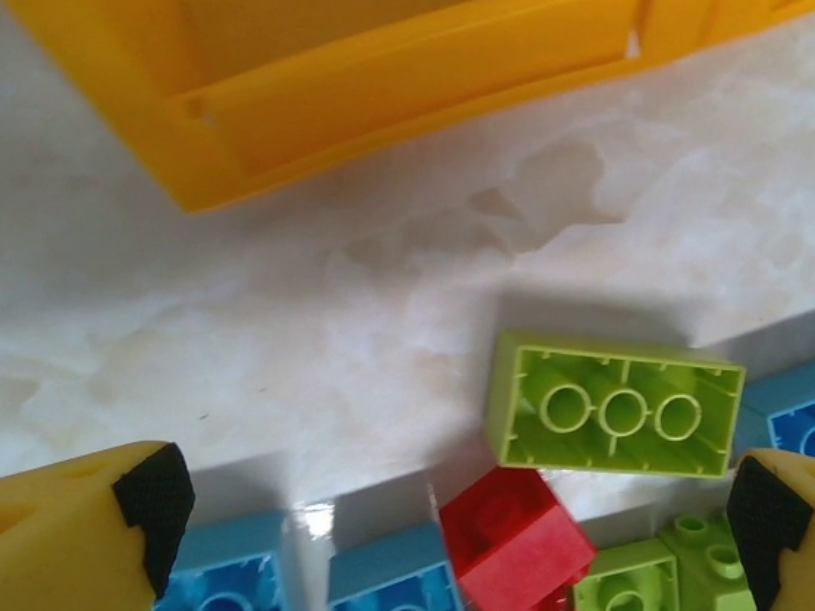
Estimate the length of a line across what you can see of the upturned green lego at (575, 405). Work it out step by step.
Actual span ≈ 6.7 cm
Edges: (488, 397), (737, 422)
Apparent span = √((737 - 488)² + (422 - 397)²) = 250 px
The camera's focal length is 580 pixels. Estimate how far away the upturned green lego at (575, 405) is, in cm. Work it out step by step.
Distance = focal length · actual span / apparent span = 580 · 6.7 / 250 = 15.5 cm
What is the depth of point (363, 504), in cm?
16.4
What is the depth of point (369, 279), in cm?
15.8
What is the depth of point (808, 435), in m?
0.16
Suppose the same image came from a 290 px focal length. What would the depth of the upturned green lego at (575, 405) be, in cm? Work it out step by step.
Distance = focal length · actual span / apparent span = 290 · 6.7 / 250 = 7.8 cm
